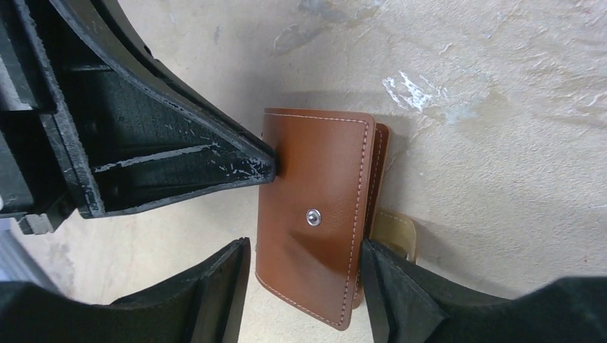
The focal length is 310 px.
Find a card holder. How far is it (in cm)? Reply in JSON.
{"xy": [329, 144], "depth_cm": 14.4}
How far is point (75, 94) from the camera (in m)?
0.113
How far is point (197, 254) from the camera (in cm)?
25.4
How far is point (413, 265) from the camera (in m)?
0.093
